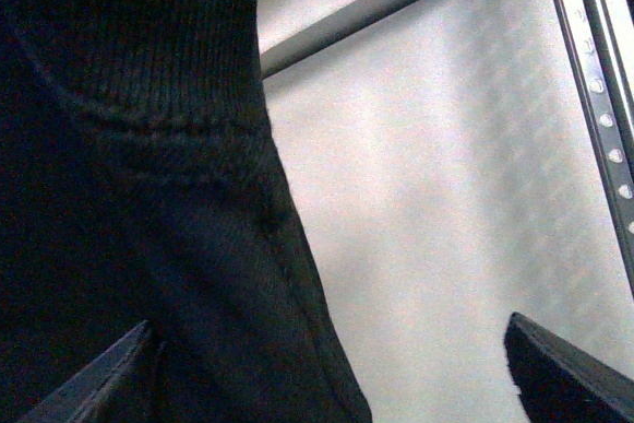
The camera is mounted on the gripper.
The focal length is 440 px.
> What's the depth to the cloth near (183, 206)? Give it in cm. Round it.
7 cm.
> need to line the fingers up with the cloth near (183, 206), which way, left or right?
Left.
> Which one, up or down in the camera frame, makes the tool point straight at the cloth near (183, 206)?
Up.
